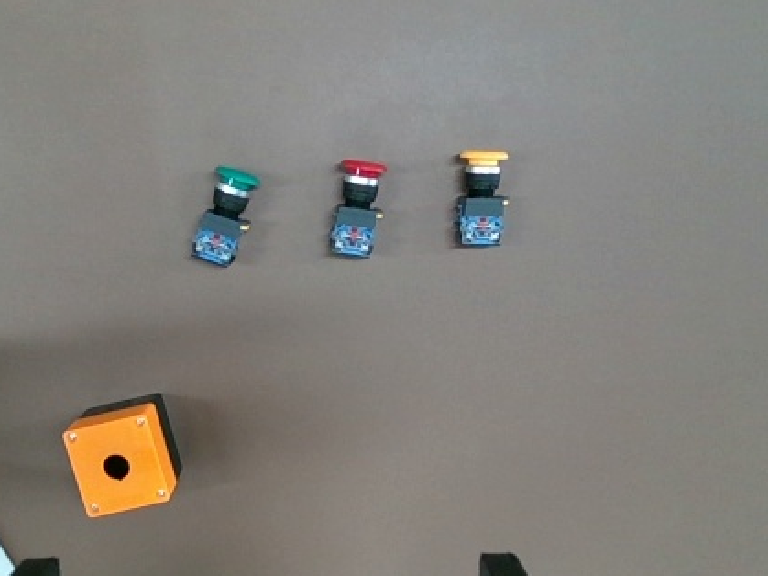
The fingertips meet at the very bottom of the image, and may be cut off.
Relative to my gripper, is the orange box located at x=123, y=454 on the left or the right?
Left.

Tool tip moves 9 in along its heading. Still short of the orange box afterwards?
Yes.

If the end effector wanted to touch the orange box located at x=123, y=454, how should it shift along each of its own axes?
Left by 5.7 in / down by 4.2 in / forward by 16.0 in.

